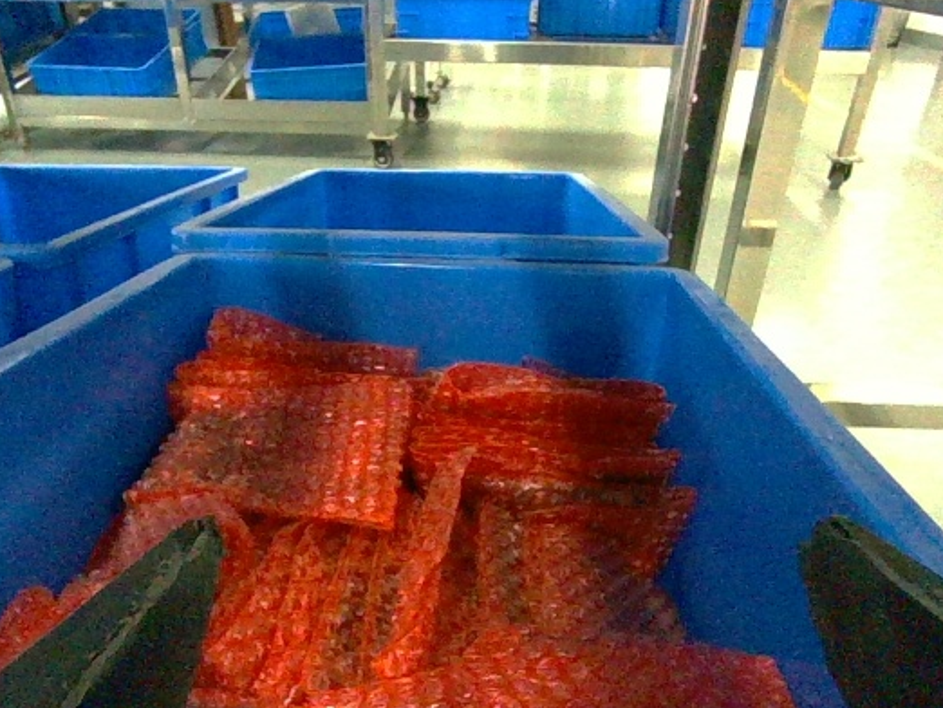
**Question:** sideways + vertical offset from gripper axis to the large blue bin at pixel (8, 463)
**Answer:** It's 0.192 m left and 0.113 m down.

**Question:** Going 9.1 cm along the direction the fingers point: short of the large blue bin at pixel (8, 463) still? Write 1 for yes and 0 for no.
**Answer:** 1

